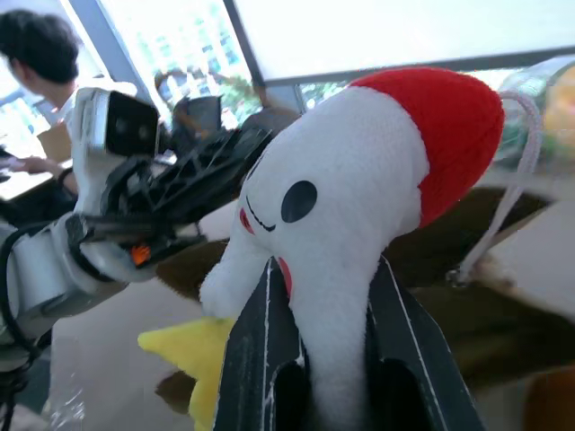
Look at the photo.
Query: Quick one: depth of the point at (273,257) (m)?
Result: 0.087 meters
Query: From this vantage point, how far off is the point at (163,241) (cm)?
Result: 18.6 centimeters
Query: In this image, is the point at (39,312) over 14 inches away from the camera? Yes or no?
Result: No
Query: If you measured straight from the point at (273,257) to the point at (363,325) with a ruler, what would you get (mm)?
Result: 30 millimeters
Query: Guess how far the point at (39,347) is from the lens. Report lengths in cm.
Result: 25.7 centimeters
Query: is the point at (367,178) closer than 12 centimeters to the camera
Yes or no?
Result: Yes
